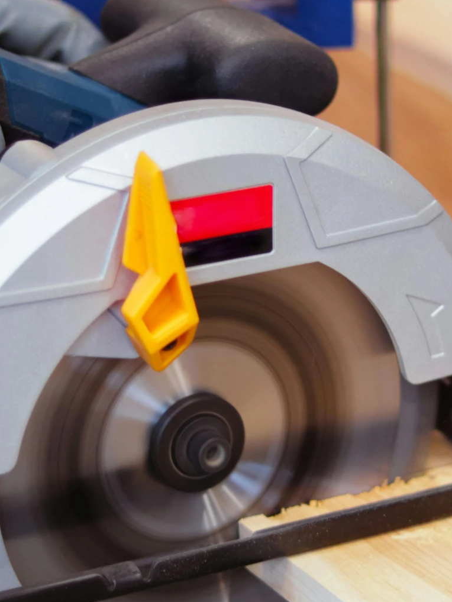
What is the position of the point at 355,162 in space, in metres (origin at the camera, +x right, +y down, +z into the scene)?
(0.09, -0.10, 1.03)

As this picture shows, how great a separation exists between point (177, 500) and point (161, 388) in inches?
3.8

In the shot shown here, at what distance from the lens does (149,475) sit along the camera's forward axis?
3.52 feet

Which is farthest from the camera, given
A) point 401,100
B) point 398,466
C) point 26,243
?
point 401,100

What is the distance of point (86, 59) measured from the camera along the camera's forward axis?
3.74 feet

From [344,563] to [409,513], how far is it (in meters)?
0.07

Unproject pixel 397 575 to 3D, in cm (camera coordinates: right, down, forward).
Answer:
(12, 20, 102)

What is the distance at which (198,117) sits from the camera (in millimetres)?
982

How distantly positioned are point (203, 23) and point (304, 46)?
0.08 m

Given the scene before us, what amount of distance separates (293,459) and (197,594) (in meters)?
0.13

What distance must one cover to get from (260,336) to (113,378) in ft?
0.39

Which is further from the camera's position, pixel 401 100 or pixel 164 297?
pixel 401 100

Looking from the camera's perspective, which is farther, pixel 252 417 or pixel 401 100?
pixel 401 100

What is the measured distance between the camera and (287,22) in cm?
147

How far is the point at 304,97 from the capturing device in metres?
1.11

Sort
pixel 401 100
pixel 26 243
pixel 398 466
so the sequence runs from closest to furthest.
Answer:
pixel 26 243 → pixel 398 466 → pixel 401 100

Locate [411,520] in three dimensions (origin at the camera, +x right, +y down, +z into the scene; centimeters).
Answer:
(14, 17, 108)

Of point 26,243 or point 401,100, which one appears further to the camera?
point 401,100

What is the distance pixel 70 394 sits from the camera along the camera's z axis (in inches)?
40.0

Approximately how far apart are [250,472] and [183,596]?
0.11 metres

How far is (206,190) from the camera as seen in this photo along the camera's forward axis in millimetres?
980

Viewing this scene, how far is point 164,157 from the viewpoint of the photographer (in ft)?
3.16

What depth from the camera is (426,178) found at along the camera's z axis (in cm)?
217
